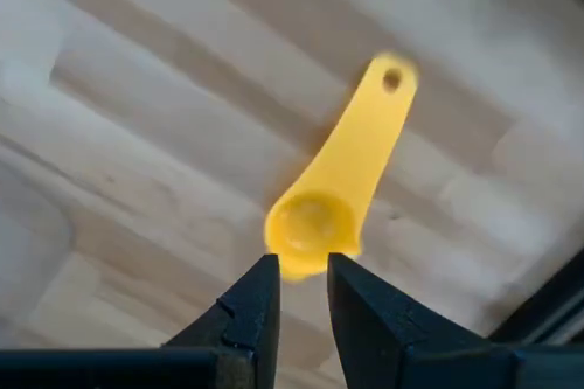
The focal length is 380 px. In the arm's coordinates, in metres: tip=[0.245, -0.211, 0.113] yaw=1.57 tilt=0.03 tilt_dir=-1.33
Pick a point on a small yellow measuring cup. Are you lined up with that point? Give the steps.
Small yellow measuring cup: at (319, 210)
Going straight down, the gripper lands at: (295, 161)
Offset right in the image ≈ 0.014 m
Offset up in the image ≈ -0.024 m
Image right, in the arm's axes = (cos(yaw), sin(yaw)) = (cos(1.57), sin(1.57)) = (0.001, 1.000)
Image up, in the arm's axes = (-sin(yaw), cos(yaw)) = (-1.000, 0.001)
Move = offset right × image right + offset up × image up = 0.014 × (0.001, 1.000) + (-0.024) × (-1.000, 0.001) = (0.024, 0.014) m
Target = tip + move = (0.245, -0.211) + (0.024, 0.014) = (0.269, -0.197) m
Distance to move = √(0.024² + 0.014²) = 0.028 m
Lined up (within 0.02 m)? 0.028 ≥ 0.02, so no
